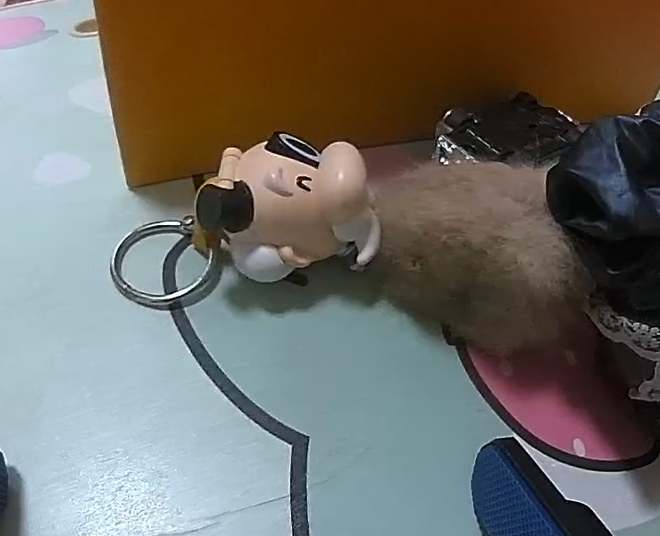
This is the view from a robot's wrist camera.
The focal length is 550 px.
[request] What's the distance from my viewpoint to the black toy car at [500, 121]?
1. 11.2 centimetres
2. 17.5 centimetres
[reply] 2. 17.5 centimetres
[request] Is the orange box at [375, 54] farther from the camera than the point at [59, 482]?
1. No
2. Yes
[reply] 2. Yes
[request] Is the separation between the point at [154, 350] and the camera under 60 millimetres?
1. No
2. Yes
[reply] 1. No
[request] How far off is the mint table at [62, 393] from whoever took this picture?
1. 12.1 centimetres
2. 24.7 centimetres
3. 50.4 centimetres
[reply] 1. 12.1 centimetres
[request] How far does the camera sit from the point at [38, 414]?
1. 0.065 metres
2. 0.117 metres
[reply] 2. 0.117 metres
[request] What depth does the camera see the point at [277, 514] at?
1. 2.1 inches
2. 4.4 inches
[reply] 2. 4.4 inches
